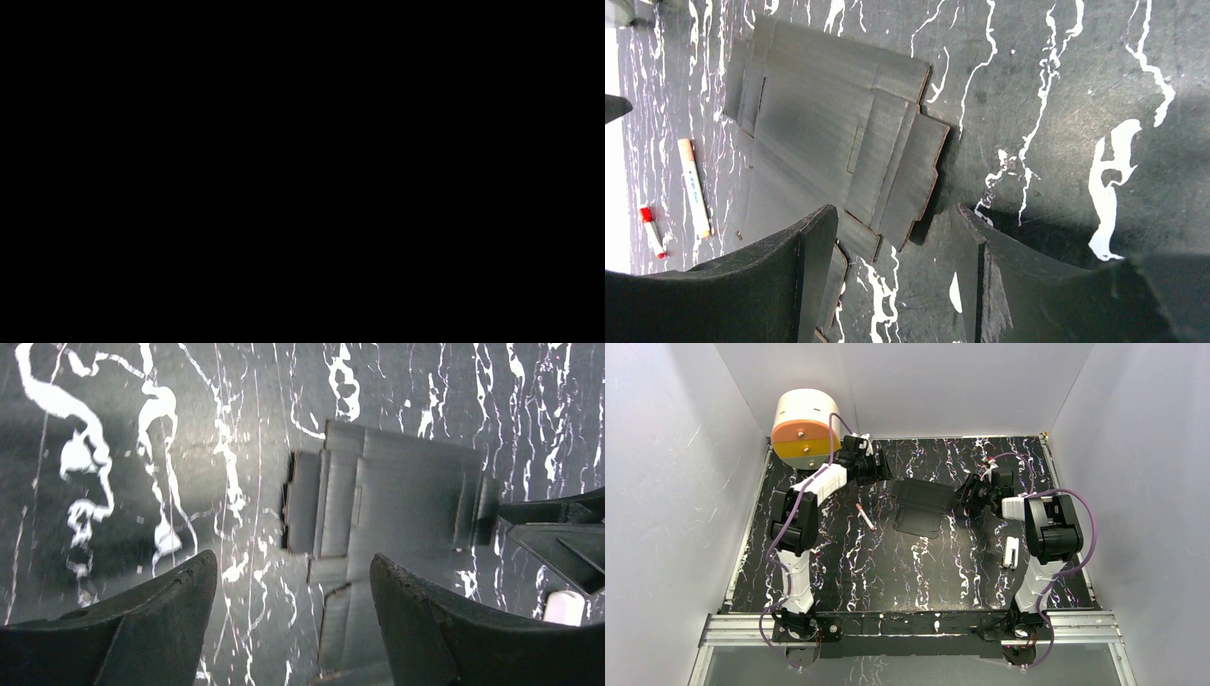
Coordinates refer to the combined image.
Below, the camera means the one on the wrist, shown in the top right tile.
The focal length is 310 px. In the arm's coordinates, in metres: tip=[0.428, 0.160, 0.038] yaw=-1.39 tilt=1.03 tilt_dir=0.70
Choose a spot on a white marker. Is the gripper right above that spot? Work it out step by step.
White marker: pixel (694, 187)
Going straight down, the gripper lands at: (917, 206)
Error right in the picture ~ -0.322 m
Error up in the picture ~ -0.003 m
Picture right, in the arm's axes = (cos(yaw), sin(yaw)) = (cos(-1.39), sin(-1.39)) = (0.180, -0.984)
Picture up, in the arm's axes = (-sin(yaw), cos(yaw)) = (0.984, 0.180)
Move = error right * picture right + error up * picture up = -0.322 * (0.180, -0.984) + (-0.003) * (0.984, 0.180) = (-0.061, 0.316) m
New position = tip + move = (0.428, 0.160) + (-0.061, 0.316) = (0.367, 0.476) m
Distance to move = sqrt((-0.061)**2 + 0.316**2) = 0.322 m
Lined up (within 0.02 m)? 0.322 >= 0.02, so no
